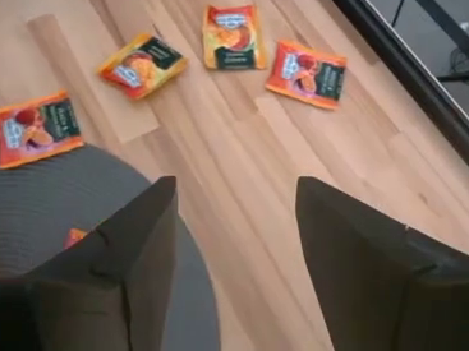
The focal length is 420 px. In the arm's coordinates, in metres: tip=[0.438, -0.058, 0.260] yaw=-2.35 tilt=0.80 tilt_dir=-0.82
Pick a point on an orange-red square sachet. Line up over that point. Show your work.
Orange-red square sachet: at (306, 77)
Spot straight below the gripper: (200, 278)
Error right in the picture ≈ 0.110 m
Error up in the picture ≈ 0.199 m
Picture right, in the arm's axes = (cos(yaw), sin(yaw)) = (cos(-2.35), sin(-2.35)) = (-0.703, -0.711)
Picture up, in the arm's axes = (-sin(yaw), cos(yaw)) = (0.711, -0.703)
Move = error right · picture right + error up · picture up = 0.110 · (-0.703, -0.711) + 0.199 · (0.711, -0.703) = (0.064, -0.218) m
Target = tip + move = (0.438, -0.058) + (0.064, -0.218) = (0.502, -0.276) m
Distance to move = √(0.064² + (-0.218)²) = 0.227 m
Lined up already (within 0.02 m)? 0.227 ≥ 0.02, so no
